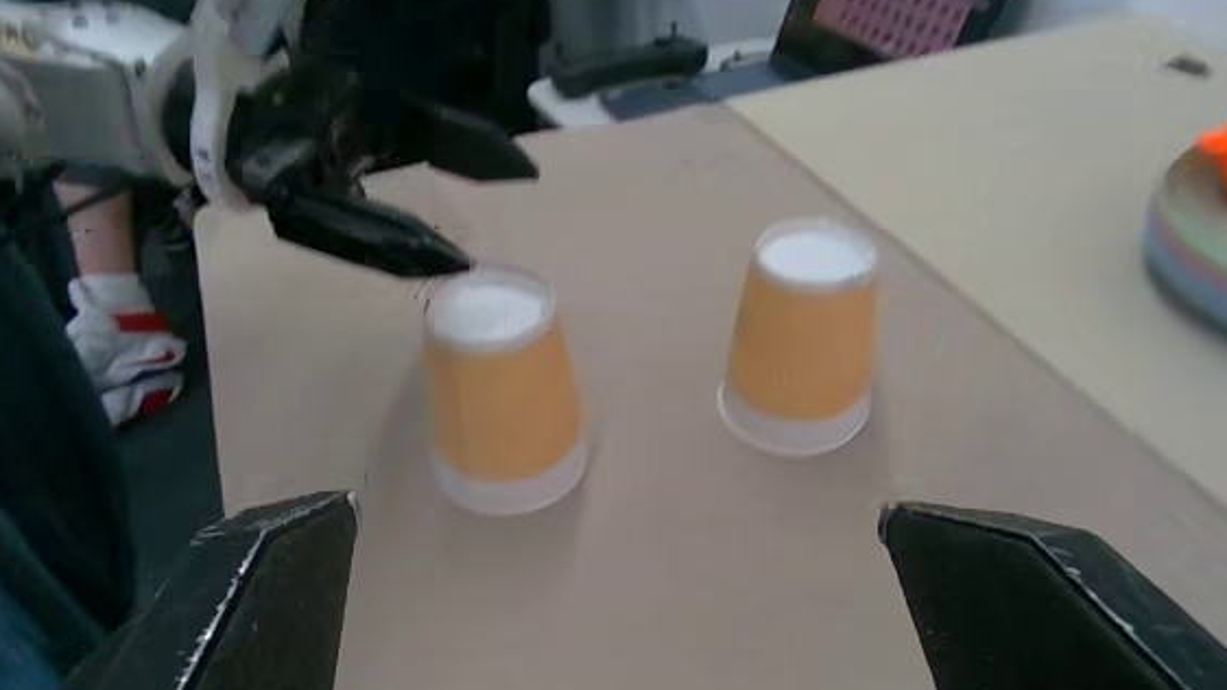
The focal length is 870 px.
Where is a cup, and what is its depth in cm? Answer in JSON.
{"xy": [795, 391], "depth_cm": 37.8}
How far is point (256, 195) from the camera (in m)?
0.32
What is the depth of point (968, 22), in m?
0.85
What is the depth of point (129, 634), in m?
0.06
